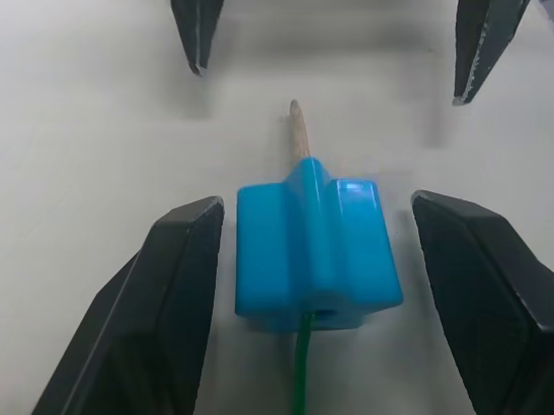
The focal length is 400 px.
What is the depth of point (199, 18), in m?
0.106
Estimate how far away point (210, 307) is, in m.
0.074
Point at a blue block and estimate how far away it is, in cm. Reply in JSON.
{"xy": [315, 252], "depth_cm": 7.7}
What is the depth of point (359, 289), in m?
0.078
